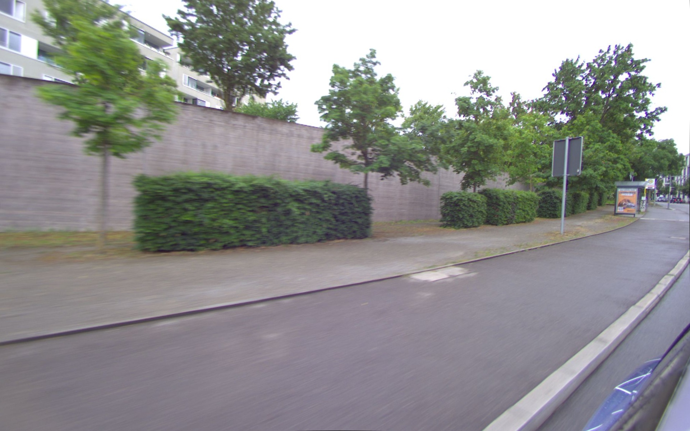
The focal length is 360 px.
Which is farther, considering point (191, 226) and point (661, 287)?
point (191, 226)

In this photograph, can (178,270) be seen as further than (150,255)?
No

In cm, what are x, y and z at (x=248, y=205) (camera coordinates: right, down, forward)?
(-235, -14, 906)

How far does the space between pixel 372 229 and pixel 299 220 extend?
5167mm

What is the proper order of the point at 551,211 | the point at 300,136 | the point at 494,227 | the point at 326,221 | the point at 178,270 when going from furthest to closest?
the point at 551,211 → the point at 494,227 → the point at 300,136 → the point at 326,221 → the point at 178,270

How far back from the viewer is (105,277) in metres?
5.67

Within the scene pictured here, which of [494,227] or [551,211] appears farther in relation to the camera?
[551,211]

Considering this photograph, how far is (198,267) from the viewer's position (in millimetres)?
6680

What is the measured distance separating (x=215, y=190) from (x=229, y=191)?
329 mm

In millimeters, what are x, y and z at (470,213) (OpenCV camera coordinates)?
(6088, 103, 16622)

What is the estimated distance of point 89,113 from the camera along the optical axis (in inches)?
272

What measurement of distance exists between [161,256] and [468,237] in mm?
10067

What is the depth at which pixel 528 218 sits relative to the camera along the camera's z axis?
2112 centimetres

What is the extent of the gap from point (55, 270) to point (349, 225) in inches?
293

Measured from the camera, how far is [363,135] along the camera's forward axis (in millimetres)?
12024

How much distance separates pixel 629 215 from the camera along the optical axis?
28.2m

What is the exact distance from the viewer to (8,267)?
19.9ft

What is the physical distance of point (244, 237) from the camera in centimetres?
918

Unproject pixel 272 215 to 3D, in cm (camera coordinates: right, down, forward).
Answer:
(-180, 10, 953)

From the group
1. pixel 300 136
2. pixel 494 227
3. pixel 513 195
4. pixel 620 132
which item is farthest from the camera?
pixel 620 132

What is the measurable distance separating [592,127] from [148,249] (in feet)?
128

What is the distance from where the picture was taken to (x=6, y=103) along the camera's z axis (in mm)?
11150

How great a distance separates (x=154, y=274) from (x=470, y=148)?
16.7m
